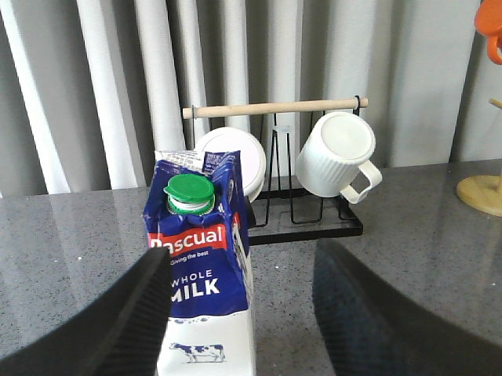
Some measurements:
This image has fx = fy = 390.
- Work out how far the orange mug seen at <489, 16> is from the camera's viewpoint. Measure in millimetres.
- Somewhere near 484 mm.
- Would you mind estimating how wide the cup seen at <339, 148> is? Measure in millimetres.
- I'd say 97 mm.
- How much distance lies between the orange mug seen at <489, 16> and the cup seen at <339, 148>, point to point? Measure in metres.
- About 0.26 m apart.
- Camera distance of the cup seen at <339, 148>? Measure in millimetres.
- Depth: 449 mm.
